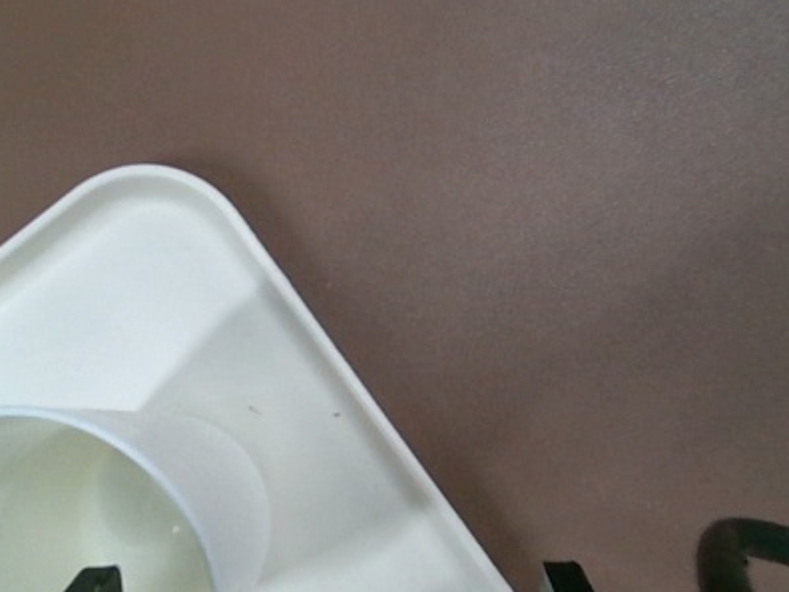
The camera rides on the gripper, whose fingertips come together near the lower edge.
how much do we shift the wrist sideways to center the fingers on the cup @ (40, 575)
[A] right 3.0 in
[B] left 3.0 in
[B] left 3.0 in

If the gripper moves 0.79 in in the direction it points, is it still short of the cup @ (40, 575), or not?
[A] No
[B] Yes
[B] Yes

